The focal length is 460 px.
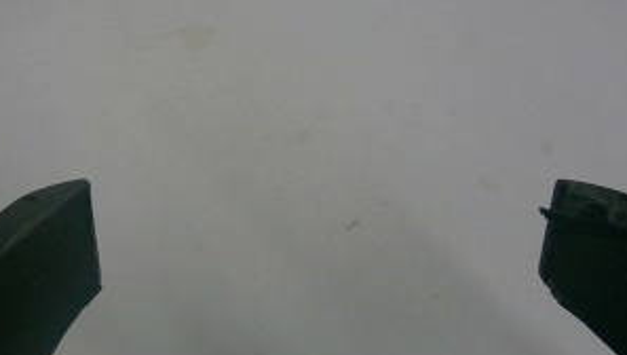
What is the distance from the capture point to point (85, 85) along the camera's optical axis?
22.0cm

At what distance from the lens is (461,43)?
27.2 centimetres

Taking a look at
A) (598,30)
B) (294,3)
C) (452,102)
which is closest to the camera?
(452,102)

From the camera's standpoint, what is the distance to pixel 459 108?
0.24 metres

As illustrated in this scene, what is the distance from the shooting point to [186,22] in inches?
10.01

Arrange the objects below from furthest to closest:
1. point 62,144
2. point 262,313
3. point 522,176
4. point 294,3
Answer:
point 294,3 > point 522,176 > point 62,144 > point 262,313

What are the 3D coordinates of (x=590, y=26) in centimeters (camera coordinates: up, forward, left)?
(9.4, 29.6, -17.2)

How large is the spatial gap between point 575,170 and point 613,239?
0.17 meters

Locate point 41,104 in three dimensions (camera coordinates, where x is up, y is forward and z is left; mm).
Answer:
(35, 210, 131)

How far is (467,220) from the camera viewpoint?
0.675ft

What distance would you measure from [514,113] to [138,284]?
0.20m

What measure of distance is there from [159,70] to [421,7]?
16.5 centimetres

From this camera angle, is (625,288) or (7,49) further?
(7,49)

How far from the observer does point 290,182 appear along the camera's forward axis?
204 millimetres

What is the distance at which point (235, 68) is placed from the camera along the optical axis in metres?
0.24

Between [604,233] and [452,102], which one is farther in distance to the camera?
[452,102]

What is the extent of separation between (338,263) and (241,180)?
0.181 feet

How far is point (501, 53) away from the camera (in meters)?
0.27

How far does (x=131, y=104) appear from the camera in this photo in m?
0.22

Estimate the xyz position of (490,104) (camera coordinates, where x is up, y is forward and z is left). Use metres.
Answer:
(0.038, 0.247, -0.092)

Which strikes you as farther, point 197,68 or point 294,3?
point 294,3

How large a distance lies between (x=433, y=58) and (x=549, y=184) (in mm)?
91

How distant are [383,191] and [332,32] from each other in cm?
10.8
